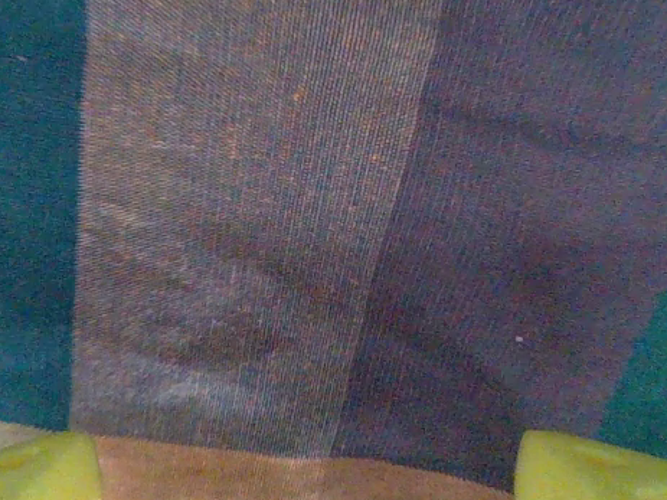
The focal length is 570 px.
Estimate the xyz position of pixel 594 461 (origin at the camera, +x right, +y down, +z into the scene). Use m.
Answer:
(0.036, 0.029, 0.080)

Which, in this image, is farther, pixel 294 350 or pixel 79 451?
pixel 294 350

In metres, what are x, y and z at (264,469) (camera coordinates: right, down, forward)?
(-0.014, 0.045, 0.117)

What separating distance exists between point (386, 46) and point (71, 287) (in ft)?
0.222

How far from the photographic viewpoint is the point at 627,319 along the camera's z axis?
0.354 feet

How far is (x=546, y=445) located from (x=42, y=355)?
0.291 ft

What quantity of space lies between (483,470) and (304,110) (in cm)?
8.2

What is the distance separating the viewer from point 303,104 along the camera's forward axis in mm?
89

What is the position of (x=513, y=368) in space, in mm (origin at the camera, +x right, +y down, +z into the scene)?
(35, 23, 111)

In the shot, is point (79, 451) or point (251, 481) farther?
point (251, 481)

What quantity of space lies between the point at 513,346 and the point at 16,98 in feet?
0.316

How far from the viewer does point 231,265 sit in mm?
99

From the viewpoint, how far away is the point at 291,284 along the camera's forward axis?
0.332 feet

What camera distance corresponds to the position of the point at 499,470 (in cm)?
11.9

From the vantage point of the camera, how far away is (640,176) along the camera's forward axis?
9.7 centimetres

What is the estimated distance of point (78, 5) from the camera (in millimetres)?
81

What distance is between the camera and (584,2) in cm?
8.5

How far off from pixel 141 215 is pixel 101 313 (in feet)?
0.069

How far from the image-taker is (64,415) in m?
0.110
